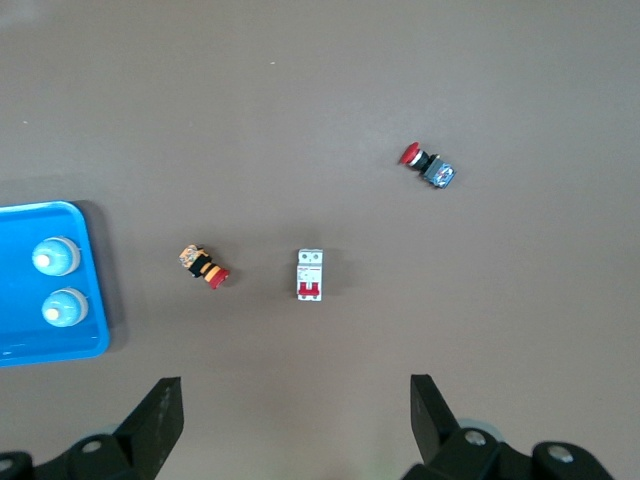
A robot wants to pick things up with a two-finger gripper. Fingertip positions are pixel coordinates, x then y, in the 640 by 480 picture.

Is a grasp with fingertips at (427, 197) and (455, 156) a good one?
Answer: Yes

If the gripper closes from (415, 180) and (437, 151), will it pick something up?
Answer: Yes

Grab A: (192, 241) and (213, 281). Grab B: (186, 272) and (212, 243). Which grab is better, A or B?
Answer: B

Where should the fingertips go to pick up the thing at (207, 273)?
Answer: [[188, 278], [219, 248]]

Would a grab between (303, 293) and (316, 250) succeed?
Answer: No

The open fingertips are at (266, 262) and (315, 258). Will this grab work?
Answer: No

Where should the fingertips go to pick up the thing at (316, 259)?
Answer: [[291, 273], [328, 273]]

